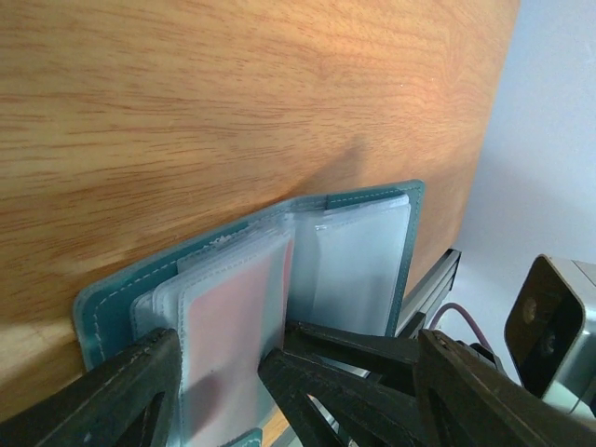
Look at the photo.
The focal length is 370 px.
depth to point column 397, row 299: 7.5 in
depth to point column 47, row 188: 2.9 in
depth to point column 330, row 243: 5.6 in
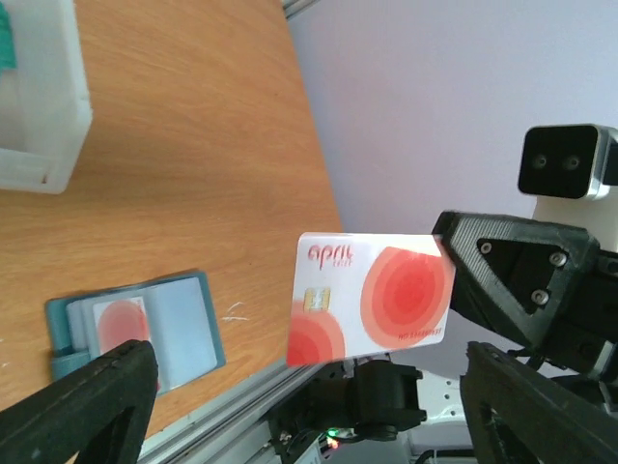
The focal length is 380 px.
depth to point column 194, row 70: 19.9 in
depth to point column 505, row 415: 3.1 in
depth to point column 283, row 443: 17.5 in
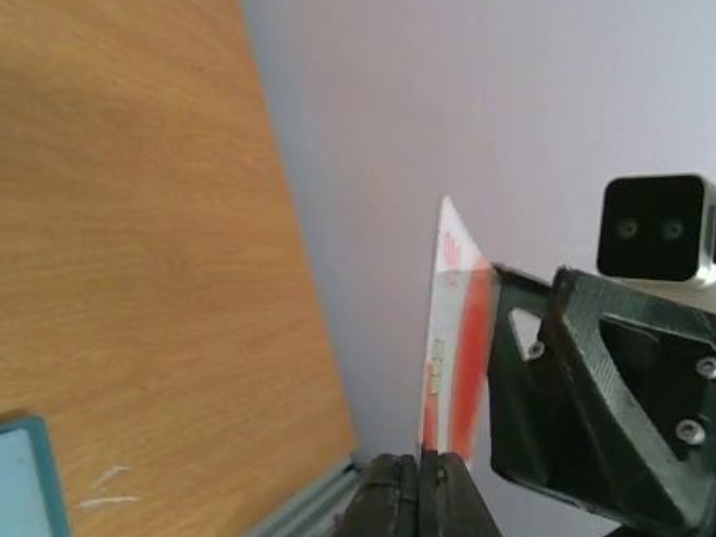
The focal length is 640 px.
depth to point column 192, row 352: 20.4 in
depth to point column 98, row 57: 20.3 in
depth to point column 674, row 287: 9.0 in
